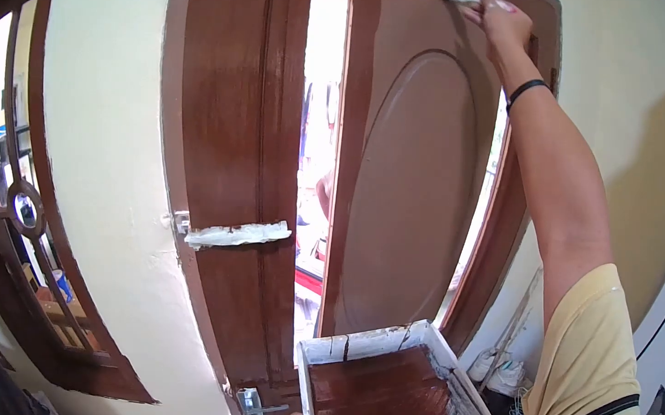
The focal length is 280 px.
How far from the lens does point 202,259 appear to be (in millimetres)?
397

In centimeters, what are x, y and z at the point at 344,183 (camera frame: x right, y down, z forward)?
(1.9, -3.7, 43.9)

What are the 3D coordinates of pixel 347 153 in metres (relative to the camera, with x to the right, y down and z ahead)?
(0.022, -0.081, 0.418)

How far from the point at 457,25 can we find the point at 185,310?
2.430ft

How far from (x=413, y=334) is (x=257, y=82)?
21.29 inches

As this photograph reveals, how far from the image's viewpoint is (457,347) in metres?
0.850

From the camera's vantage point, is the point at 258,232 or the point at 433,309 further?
the point at 433,309

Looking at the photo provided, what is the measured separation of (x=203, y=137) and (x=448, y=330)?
84.7 centimetres

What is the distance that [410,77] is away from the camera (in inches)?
15.64

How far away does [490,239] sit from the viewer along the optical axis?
0.642 m

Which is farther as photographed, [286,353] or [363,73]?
[286,353]

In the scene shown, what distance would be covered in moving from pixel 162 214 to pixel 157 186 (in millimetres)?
50

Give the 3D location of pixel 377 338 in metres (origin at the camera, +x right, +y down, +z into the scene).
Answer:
(0.092, 0.257, 0.512)

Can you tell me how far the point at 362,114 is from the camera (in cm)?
39.8

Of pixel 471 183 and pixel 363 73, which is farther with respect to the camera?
pixel 471 183

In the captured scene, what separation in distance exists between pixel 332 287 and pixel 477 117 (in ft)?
1.417

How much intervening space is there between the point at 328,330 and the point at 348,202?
0.302 m

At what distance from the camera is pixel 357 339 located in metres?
0.502

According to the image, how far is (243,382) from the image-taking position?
54.9cm

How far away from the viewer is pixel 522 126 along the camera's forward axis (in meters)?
0.236

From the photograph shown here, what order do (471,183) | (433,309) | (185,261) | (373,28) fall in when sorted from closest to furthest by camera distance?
(373,28)
(185,261)
(471,183)
(433,309)

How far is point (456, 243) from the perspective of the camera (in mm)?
594

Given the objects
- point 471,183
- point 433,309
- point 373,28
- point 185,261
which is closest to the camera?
point 373,28
